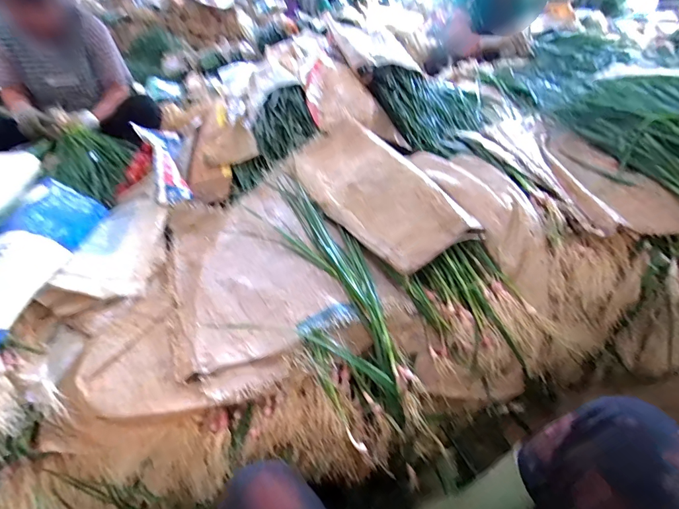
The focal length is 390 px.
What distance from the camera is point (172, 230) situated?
884 millimetres

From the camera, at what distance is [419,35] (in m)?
2.350

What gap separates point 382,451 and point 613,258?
49.2cm

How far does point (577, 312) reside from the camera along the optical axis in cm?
64.1

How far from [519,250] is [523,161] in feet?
0.750

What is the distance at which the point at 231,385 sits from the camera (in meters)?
0.600

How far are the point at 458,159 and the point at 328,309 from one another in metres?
0.445

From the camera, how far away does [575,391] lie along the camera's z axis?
0.811 m

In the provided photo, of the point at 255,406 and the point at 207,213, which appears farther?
the point at 207,213

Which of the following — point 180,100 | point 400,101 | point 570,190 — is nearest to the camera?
point 570,190

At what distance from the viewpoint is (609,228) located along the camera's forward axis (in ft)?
2.044

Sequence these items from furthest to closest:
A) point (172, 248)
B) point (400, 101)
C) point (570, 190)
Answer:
1. point (400, 101)
2. point (172, 248)
3. point (570, 190)

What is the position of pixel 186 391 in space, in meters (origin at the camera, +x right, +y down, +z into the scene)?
(-0.237, 0.212, 0.610)

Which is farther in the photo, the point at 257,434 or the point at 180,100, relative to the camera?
the point at 180,100

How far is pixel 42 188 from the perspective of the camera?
82.9cm

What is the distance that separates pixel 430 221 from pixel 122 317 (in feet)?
1.927

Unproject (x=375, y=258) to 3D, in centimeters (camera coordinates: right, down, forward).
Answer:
(6.8, 0.8, 71.6)

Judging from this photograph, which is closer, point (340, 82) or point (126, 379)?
point (126, 379)

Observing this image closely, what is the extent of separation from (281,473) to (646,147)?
2.664ft

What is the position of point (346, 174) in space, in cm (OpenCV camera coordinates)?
(1.5, -17.2, 83.0)

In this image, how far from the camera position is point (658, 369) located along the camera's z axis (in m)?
0.777

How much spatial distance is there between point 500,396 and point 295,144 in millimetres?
732

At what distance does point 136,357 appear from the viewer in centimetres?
66.7
